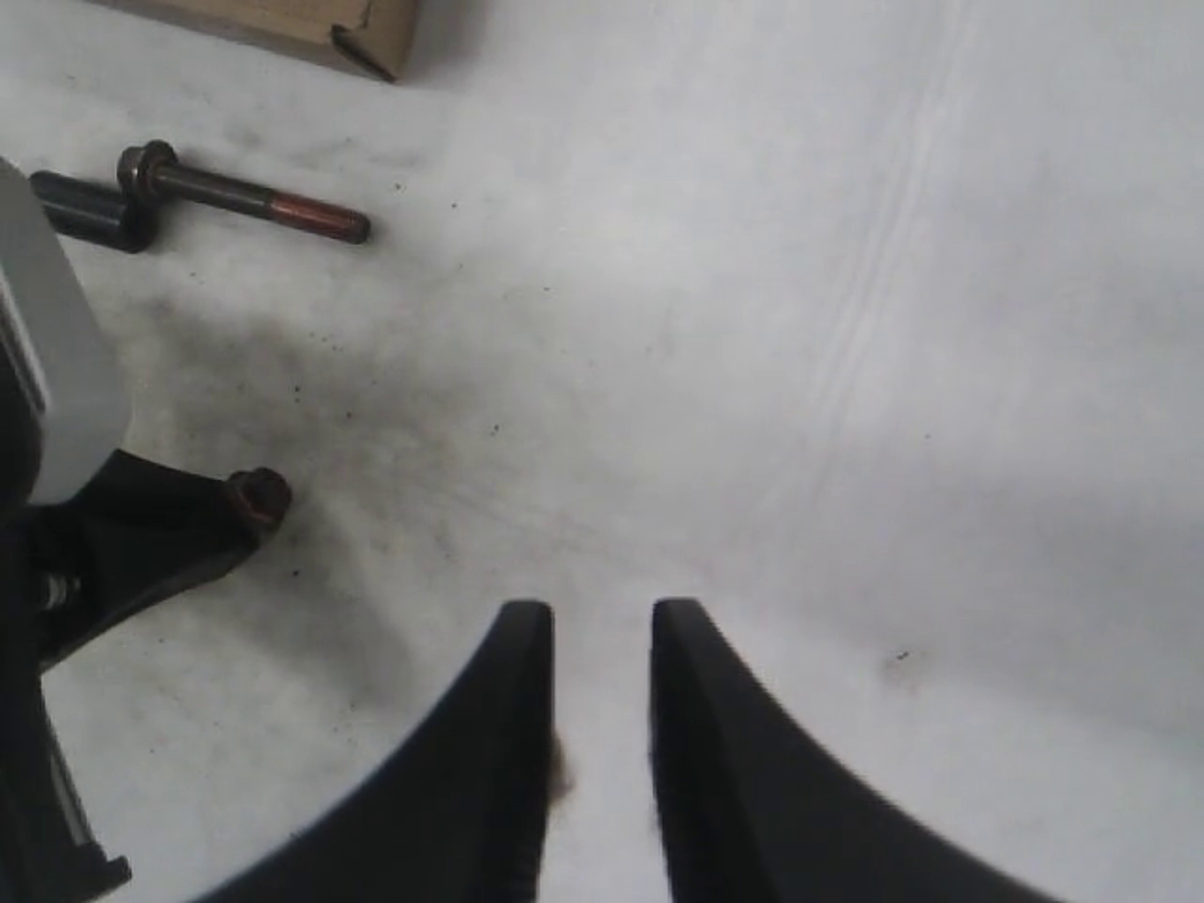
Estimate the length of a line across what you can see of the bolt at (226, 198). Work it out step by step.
True span ≈ 7.1 cm
Edge pixels: (119, 160), (351, 244)
Apparent span = √((351 − 119)² + (244 − 160)²) = 247 px
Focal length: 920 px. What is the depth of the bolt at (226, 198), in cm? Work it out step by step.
Depth = focal length × true span ÷ apparent span = 920 × 7.1 ÷ 247 = 26.4 cm
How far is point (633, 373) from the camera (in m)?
0.268
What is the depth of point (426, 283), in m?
0.276
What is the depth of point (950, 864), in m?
0.064
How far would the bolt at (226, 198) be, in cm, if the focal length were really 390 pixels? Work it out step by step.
Depth = focal length × true span ÷ apparent span = 390 × 7.1 ÷ 247 = 11.2 cm
